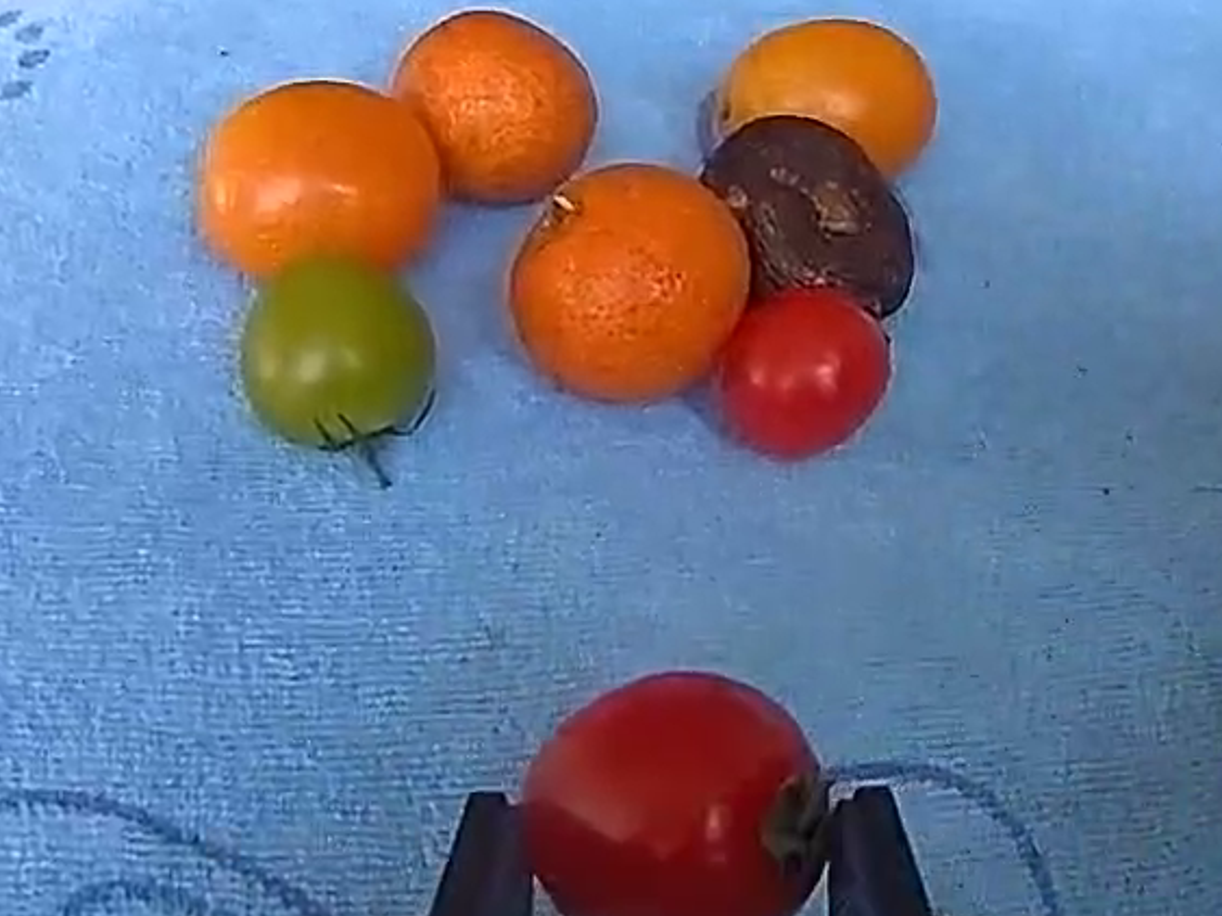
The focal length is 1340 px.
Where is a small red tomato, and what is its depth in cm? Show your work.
Location: (804, 372)
Edge pixels: (761, 453), (846, 295)
Apparent size = √((846 − 761)² + (453 − 295)²) = 179 px
Physical size ≈ 2.8 cm
Depth = focal length × physical size / apparent size = 1340 × 2.8 / 179 = 21.0 cm
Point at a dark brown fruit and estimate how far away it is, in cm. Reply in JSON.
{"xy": [815, 215], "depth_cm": 22.4}
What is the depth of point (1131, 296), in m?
0.255
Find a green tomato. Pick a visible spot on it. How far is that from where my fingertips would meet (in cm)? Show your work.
Where the fingertips would meet: at (676, 838), depth ≈ 13.1 cm
Green tomato: at (337, 350), depth ≈ 18.9 cm
Forward = object depth − fingertip depth = 18.9 − 13.1 = 5.8 cm
Right of the fingertips ≈ -4.9 cm
Down from the fingertips ≈ -5.5 cm
Distance = √(forward² + right² + down²) = √(5.8² + (-4.9)² + (-5.5)²) = 9.4 cm
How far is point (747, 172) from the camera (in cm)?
22.4
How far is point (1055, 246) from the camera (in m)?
0.263
